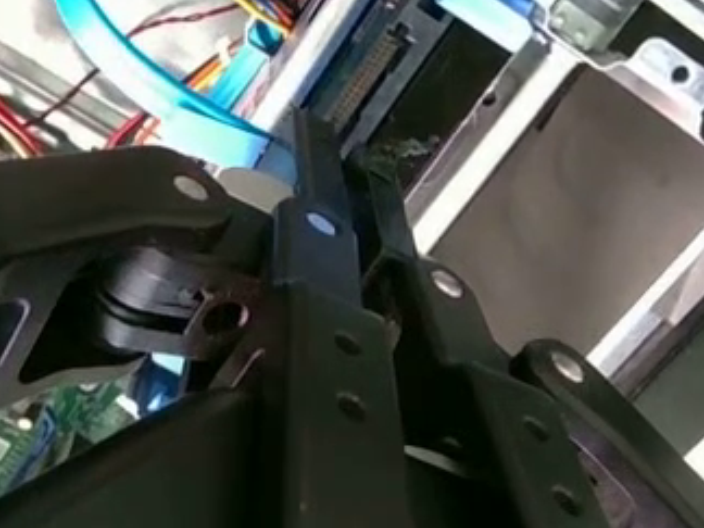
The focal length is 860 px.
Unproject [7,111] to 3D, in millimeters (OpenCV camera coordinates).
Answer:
(-94, -41, 225)

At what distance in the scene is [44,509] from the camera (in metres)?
0.066

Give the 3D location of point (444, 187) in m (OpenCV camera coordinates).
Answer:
(0.018, -0.015, 0.170)

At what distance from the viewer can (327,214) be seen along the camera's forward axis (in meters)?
0.123

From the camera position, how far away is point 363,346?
94 millimetres

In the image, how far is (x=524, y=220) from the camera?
28.3 cm

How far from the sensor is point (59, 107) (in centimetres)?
31.2

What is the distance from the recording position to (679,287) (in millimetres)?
167

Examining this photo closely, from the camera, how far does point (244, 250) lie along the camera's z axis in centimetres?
11.3

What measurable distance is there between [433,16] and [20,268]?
97mm

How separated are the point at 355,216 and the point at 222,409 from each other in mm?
58

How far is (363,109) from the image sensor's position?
16.3 cm

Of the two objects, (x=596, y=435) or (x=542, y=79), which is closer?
(x=596, y=435)

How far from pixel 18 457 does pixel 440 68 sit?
0.279 m

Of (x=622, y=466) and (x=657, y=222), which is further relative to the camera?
(x=657, y=222)

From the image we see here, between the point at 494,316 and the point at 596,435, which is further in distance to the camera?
the point at 494,316

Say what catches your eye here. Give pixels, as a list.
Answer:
- blue flat cable (144,66)
